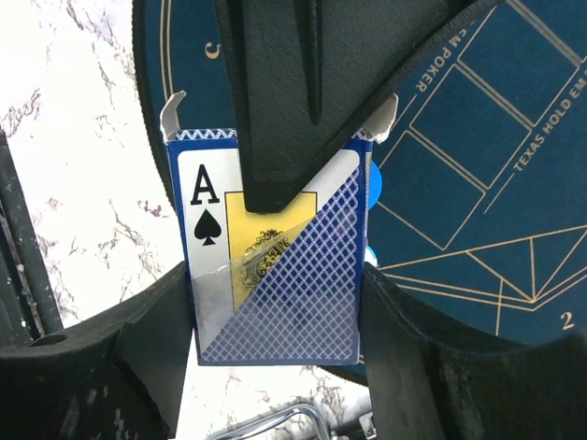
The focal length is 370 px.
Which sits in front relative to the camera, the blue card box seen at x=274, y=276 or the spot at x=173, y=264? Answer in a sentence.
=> It looks like the blue card box seen at x=274, y=276 is nearer.
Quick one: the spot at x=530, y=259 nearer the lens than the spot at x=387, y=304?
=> No.
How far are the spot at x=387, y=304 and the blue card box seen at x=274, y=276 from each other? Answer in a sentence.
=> That's roughly 4.8 cm.
